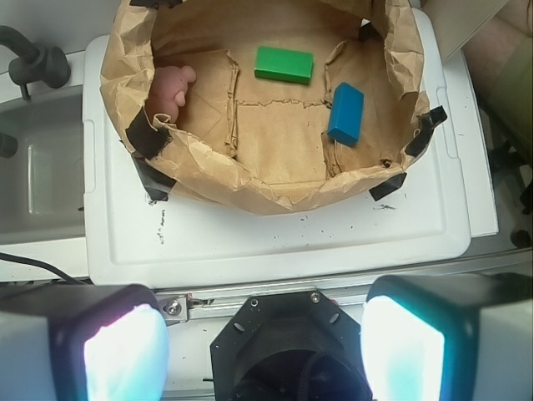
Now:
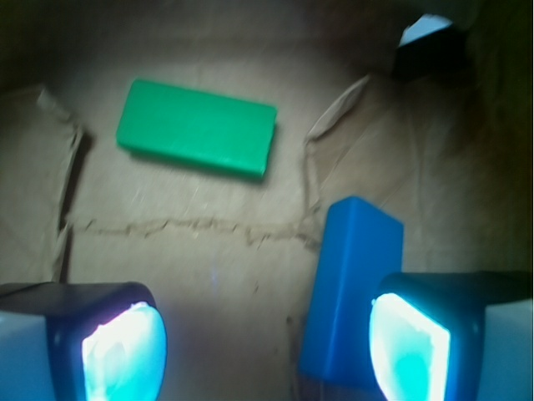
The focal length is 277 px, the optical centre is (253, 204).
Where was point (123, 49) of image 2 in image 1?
[248, 34]
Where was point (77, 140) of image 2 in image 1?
[237, 70]
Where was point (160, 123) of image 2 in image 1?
[271, 61]
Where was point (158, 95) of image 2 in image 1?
[268, 51]
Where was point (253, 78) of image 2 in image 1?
[302, 44]
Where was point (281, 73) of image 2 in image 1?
[313, 41]
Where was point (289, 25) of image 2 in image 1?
[316, 21]
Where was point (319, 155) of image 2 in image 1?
[329, 70]
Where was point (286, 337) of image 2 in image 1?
[320, 139]
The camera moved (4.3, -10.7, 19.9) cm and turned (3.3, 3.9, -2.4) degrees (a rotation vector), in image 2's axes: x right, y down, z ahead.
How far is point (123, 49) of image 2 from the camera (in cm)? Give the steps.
In image 1: (248, 34)
Lens distortion: too large to triangulate
Estimated depth ~ 12.6 cm
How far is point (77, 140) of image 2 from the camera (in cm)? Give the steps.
In image 1: (237, 70)
Lens distortion: too large to triangulate
Estimated depth ~ 11.7 cm
